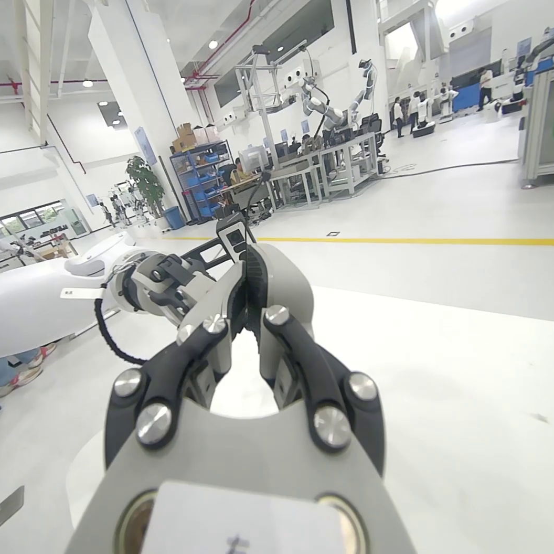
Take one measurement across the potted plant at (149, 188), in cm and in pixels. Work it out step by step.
Real span ~ 131.5 cm
Edge pixels: (130, 158), (163, 211)
Span in the image = sqrt((163 - 130)**2 + (211 - 158)**2) = 62 px
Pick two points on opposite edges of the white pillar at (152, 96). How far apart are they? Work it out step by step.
Real span ~ 128.4 cm
Edge pixels: (122, 110), (182, 84)
Span in the image = sqrt((182 - 122)**2 + (110 - 84)**2) = 65 px
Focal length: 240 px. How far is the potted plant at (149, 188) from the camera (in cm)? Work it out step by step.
Distance = focal length * real span / span in the image = 240 * 131.5 / 62 = 509.0 cm
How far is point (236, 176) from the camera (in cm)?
418.6
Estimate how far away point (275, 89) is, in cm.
394.6
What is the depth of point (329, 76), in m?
5.448
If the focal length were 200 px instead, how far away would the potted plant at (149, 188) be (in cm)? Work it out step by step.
Distance = focal length * real span / span in the image = 200 * 131.5 / 62 = 424.2 cm
